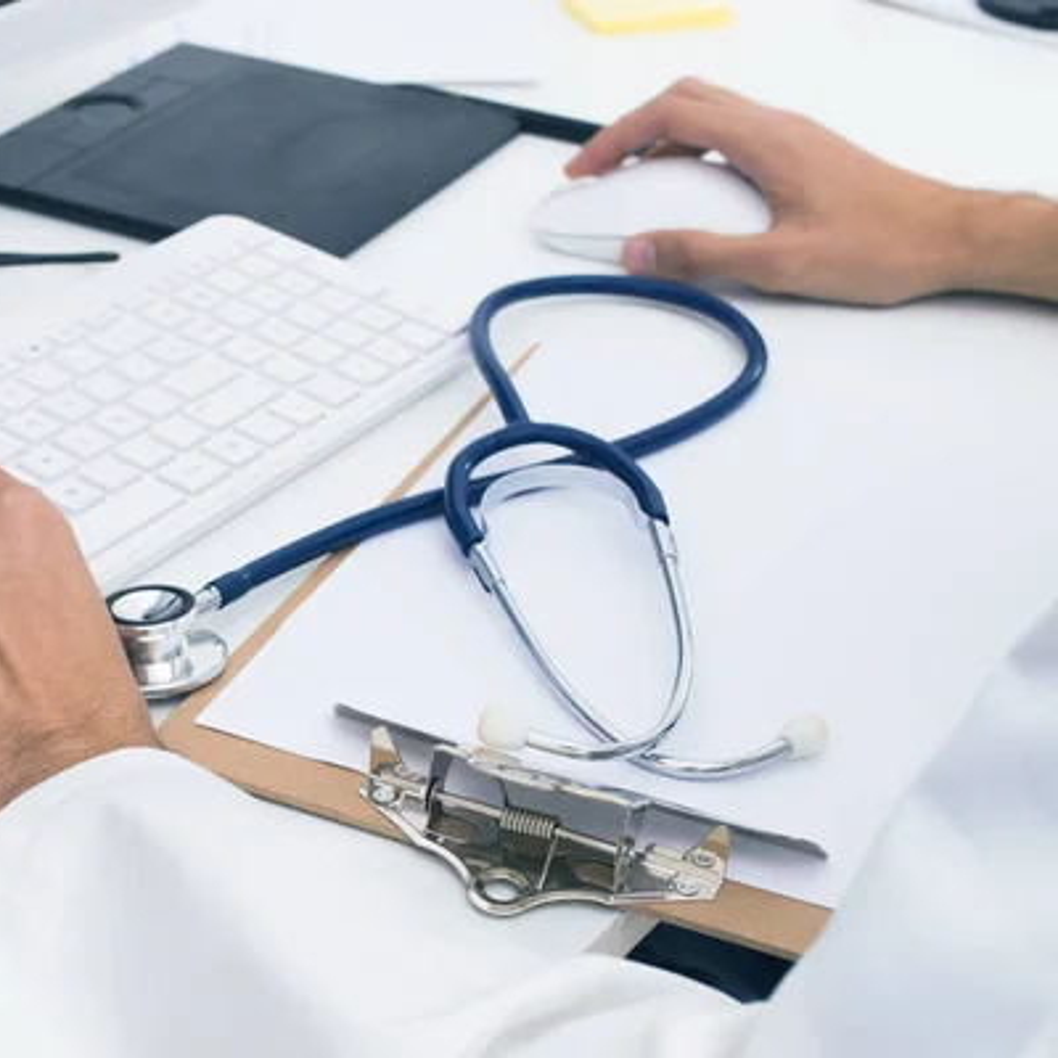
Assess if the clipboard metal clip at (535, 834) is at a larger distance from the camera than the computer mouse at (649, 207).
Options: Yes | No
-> No
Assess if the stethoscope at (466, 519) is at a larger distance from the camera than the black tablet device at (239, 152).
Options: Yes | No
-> No
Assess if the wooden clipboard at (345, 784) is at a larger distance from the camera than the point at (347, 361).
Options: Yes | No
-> No
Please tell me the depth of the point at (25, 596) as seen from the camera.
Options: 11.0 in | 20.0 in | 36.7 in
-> 36.7 in
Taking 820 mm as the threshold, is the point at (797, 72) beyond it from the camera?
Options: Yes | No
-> Yes
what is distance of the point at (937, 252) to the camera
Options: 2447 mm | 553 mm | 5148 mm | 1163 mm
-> 1163 mm
